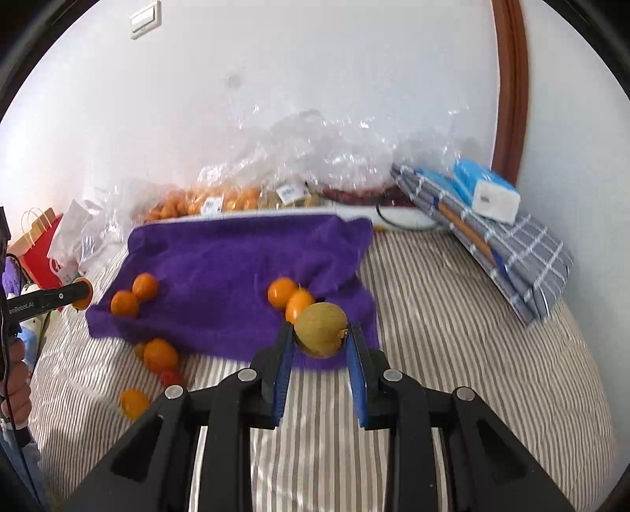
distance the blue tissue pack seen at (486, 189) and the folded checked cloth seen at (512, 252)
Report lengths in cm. 13
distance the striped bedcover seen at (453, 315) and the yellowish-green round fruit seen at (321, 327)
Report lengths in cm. 20
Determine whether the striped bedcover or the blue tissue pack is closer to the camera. striped bedcover
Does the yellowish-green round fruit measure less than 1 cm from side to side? nope
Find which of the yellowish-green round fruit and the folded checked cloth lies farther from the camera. folded checked cloth
